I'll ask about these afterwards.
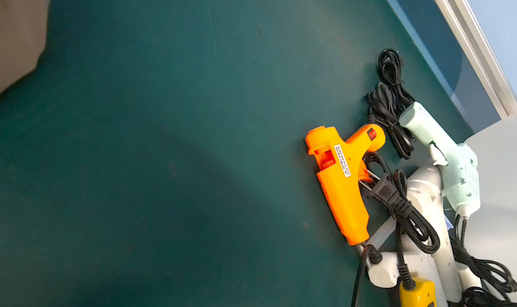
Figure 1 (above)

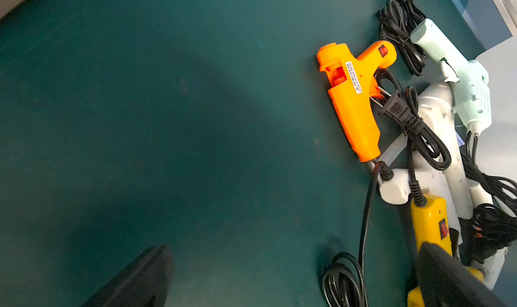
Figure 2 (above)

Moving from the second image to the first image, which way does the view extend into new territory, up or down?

up

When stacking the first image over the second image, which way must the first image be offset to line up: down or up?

up

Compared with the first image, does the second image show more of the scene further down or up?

down

